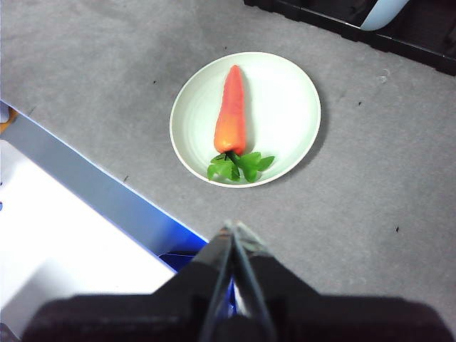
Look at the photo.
In reality, the plate is 8 in wide.
The plate lies at roughly 17 in from the camera.
